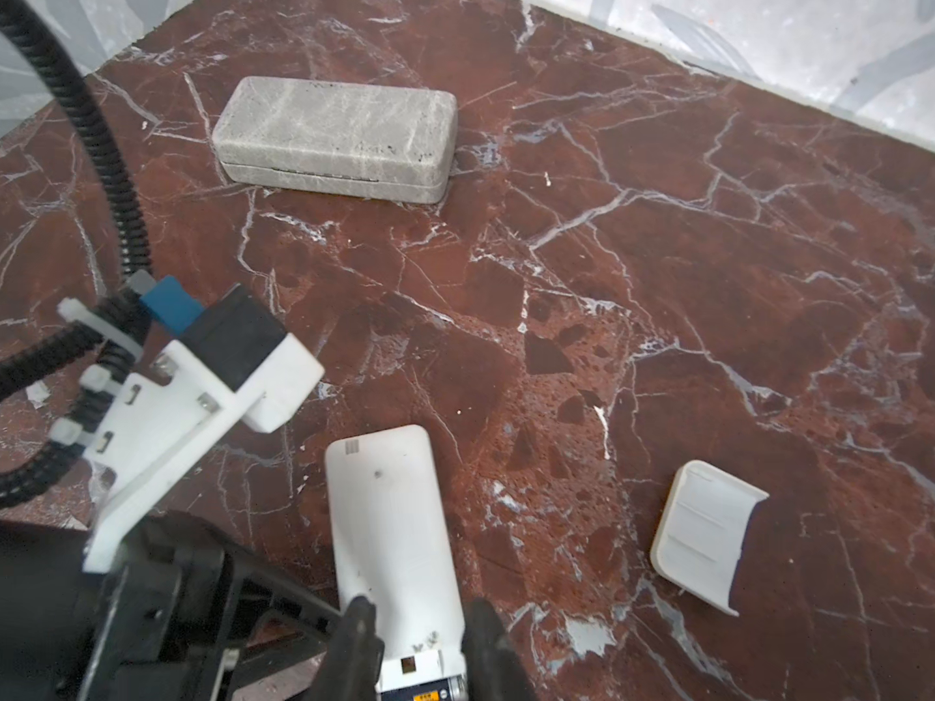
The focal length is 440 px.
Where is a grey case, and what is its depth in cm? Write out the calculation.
Location: (337, 138)
Endpoints: (217, 123), (453, 149)
Size in the image = √((453 − 217)² + (149 − 123)²) = 237 px
Physical size ≈ 16.3 cm
Depth = focal length × physical size / size in the image = 440 × 16.3 / 237 = 30.3 cm
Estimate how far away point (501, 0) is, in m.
0.392
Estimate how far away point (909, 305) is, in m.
0.249
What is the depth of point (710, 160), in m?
0.301
